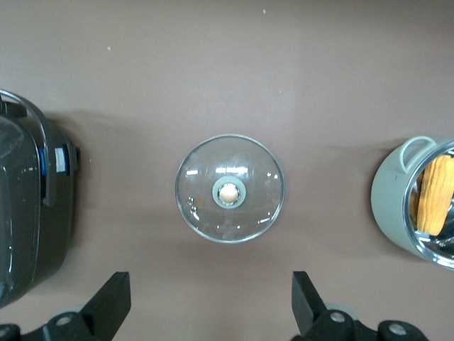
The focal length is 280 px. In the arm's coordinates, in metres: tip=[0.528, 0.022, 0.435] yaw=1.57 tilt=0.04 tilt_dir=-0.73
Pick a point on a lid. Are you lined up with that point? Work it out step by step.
Lid: pixel (229, 190)
Going straight down, the gripper lands at: (230, 179)
Offset right in the picture ≈ -0.001 m
Offset up in the picture ≈ -0.019 m
Picture right, in the arm's axes = (cos(yaw), sin(yaw)) = (cos(1.57), sin(1.57)) = (0.001, 1.000)
Picture up, in the arm's axes = (-sin(yaw), cos(yaw)) = (-1.000, 0.001)
Move = offset right * picture right + offset up * picture up = -0.001 * (0.001, 1.000) + (-0.019) * (-1.000, 0.001) = (0.019, -0.001) m
Goal = tip + move = (0.528, 0.022) + (0.019, -0.001) = (0.547, 0.021) m
Length of the move = sqrt(0.019^2 + (-0.001)^2) = 0.019 m
Lined up (within 0.02 m)? 0.019 < 0.02, so yes
